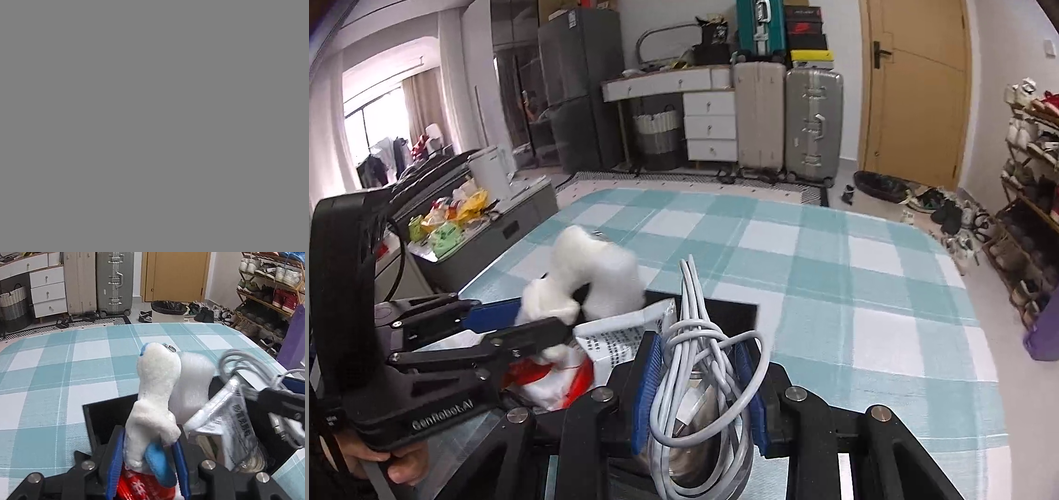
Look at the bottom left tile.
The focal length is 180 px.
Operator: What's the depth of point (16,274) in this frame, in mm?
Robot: 1133 millimeters
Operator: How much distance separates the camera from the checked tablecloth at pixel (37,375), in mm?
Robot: 281 millimeters
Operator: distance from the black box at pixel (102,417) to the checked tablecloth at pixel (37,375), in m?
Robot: 0.207 meters
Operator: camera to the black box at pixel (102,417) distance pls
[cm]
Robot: 15.7 centimeters
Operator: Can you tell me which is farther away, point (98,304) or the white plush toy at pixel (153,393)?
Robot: point (98,304)
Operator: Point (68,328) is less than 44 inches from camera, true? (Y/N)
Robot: N
